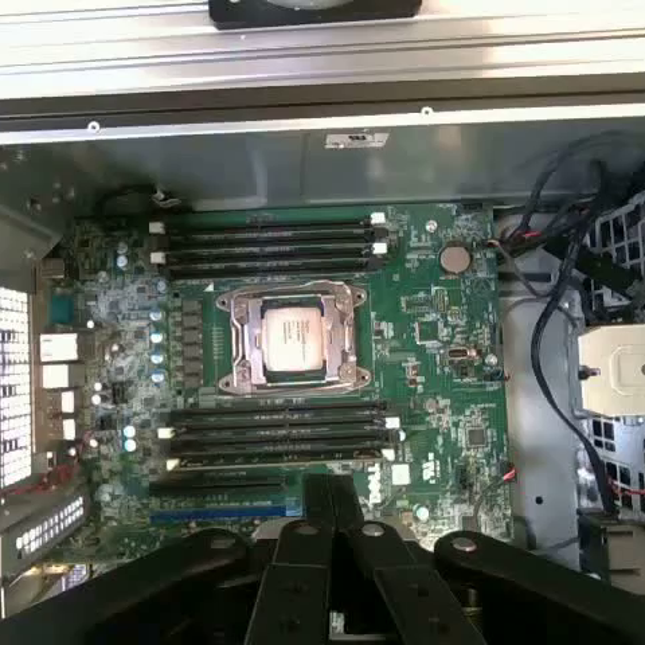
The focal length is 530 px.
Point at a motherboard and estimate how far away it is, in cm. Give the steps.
Position in the image: (272, 348)
Endpoints: (80, 391), (504, 374)
Apparent span = √((504 - 80)² + (391 - 374)²) = 424 px
Actual span ≈ 28.8 cm
Distance = focal length · actual span / apparent span = 530 · 28.8 / 424 = 36.0 cm
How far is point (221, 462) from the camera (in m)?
0.34
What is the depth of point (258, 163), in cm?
27.0
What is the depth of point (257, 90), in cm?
22.3
